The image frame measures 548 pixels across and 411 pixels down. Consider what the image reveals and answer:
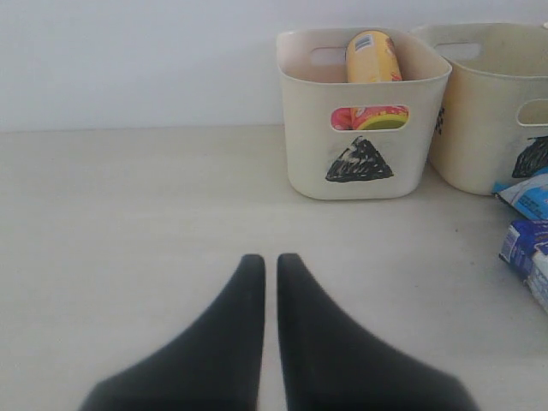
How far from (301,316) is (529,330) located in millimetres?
338

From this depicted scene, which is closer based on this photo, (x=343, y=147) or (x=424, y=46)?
(x=343, y=147)

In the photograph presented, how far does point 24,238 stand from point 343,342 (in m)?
0.48

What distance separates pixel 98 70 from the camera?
642 mm

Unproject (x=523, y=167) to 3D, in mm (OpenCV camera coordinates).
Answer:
(273, -20, 463)

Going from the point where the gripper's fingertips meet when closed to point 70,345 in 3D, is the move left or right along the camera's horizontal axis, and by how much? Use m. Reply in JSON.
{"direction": "left", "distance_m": 0.162}

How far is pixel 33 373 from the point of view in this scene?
0.32 metres

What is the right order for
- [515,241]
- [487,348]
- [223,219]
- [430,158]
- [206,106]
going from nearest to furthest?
[487,348], [515,241], [223,219], [430,158], [206,106]

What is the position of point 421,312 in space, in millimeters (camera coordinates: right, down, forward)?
(125, 106, 356)

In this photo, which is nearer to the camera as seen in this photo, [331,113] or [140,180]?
[331,113]

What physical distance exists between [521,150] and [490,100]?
0.236ft

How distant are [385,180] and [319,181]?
7.3cm

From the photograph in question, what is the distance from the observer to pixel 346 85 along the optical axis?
0.40 m

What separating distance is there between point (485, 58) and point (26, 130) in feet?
2.37

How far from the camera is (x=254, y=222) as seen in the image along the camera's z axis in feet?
1.54

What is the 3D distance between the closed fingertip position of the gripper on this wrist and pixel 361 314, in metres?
0.26

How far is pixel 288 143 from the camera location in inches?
18.78

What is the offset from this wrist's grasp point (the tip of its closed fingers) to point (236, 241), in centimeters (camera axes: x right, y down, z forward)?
(-3.9, 2.7, 32.2)

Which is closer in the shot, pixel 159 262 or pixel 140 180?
pixel 159 262

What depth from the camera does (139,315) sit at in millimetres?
363

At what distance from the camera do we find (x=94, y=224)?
0.47m

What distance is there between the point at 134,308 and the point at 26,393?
0.313 feet

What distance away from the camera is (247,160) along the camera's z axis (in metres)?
0.59

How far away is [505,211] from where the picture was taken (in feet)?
1.55

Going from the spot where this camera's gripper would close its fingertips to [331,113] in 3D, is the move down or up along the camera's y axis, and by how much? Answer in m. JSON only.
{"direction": "up", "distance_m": 0.104}

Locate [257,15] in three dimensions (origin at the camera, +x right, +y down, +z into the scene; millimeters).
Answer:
(-22, -242, 602)

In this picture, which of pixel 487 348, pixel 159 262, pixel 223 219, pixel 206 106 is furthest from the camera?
pixel 206 106
